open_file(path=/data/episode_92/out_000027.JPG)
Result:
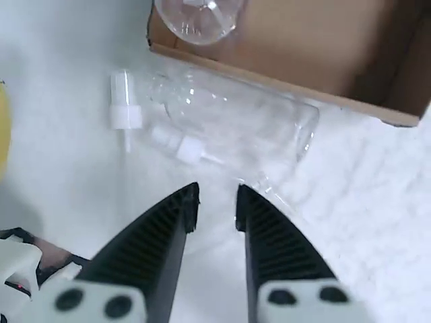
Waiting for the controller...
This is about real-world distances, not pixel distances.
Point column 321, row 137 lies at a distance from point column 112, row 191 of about 16 cm.
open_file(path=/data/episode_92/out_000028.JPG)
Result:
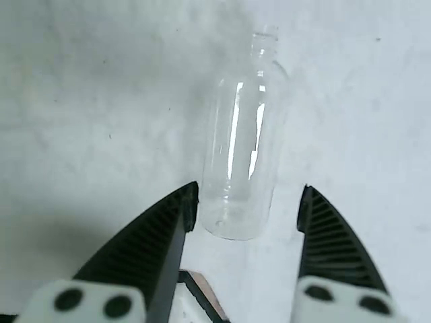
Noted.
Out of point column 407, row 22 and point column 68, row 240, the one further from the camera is point column 68, row 240.
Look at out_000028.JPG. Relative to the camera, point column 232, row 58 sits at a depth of 17 cm.
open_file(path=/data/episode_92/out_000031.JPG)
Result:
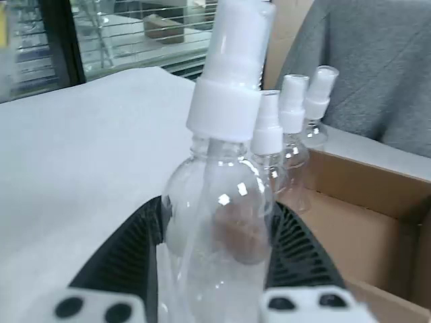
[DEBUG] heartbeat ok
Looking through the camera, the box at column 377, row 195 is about 33 cm away.
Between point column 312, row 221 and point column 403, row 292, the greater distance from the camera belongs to point column 312, row 221.
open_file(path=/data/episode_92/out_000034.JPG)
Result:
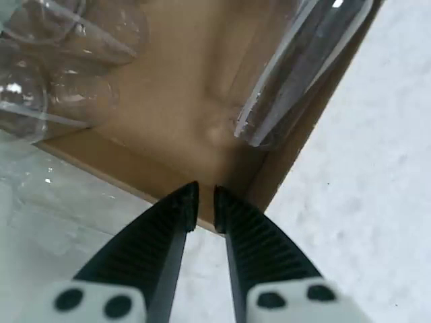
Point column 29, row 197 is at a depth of 22 cm.
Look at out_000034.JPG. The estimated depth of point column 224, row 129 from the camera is 21 cm.
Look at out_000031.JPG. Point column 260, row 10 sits 10 cm from the camera.
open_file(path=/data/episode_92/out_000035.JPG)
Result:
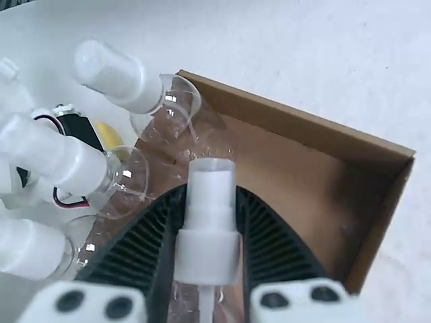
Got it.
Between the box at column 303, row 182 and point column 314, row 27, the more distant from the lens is point column 314, row 27.
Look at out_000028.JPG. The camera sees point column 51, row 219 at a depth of 20 cm.
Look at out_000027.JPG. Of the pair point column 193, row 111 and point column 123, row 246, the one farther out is point column 193, row 111.
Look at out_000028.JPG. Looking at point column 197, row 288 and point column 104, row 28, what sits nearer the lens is point column 104, row 28.
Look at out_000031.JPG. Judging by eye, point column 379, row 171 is 31 cm from the camera.
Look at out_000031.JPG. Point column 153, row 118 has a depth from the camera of 51 cm.
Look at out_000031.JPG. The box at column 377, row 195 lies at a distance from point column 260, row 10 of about 29 cm.
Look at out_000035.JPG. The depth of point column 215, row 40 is 29 cm.
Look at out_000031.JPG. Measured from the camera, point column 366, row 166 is 31 cm away.
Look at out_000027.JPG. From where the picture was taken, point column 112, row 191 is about 24 cm away.
